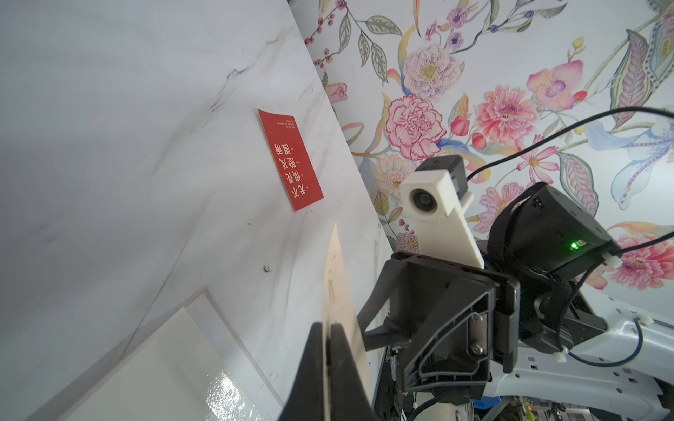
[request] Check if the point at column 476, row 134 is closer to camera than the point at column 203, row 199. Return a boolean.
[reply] false
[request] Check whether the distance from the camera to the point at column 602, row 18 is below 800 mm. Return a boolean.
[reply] true
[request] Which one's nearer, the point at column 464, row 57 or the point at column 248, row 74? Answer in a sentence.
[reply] That would be the point at column 248, row 74.
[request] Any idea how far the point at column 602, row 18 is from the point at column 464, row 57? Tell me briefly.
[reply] About 218 mm apart.
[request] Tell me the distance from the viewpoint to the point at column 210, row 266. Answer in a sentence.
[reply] I'd estimate 213 mm.
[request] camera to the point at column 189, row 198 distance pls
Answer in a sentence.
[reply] It's roughly 215 mm from the lens.
